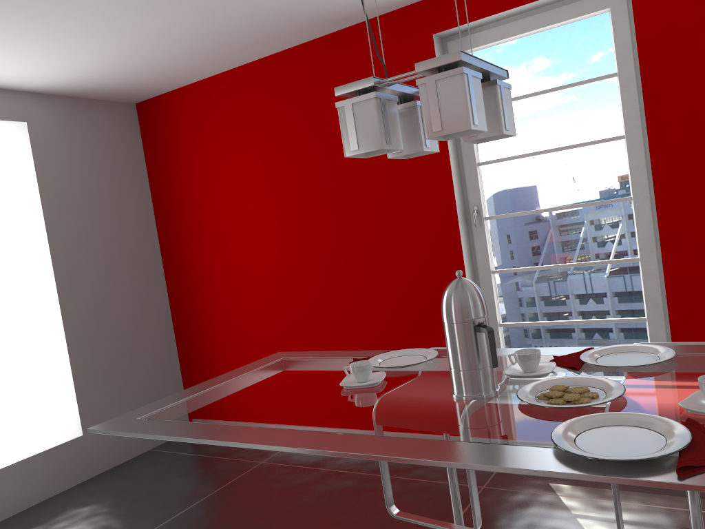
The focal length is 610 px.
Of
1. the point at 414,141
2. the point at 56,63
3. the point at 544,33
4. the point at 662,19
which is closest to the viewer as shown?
the point at 414,141

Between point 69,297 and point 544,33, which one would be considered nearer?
point 544,33

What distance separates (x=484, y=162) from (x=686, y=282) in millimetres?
1202

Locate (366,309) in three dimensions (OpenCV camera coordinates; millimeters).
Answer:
(89, 284, 3846)

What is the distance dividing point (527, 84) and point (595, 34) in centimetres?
39

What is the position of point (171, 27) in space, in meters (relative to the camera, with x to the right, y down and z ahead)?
(-0.96, -1.25, 3.23)

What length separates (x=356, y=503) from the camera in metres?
3.16

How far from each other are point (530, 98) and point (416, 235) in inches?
38.5

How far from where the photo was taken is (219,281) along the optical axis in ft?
14.7

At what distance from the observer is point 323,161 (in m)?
3.87

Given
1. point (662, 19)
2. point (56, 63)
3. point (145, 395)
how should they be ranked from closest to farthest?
point (662, 19)
point (56, 63)
point (145, 395)

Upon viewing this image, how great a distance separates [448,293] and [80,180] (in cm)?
364

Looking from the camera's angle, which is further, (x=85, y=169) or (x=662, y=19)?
(x=85, y=169)

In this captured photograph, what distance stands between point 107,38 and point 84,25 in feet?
0.74

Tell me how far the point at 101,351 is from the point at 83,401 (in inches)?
14.0

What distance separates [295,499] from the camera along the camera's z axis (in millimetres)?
3326

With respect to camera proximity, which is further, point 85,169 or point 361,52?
point 85,169

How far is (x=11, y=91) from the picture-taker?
154 inches

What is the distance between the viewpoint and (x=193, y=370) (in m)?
4.77

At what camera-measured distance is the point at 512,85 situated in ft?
10.9

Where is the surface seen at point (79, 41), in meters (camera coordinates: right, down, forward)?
(-1.45, -1.18, 3.24)

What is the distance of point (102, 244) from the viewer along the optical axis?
436cm

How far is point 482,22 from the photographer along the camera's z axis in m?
3.29
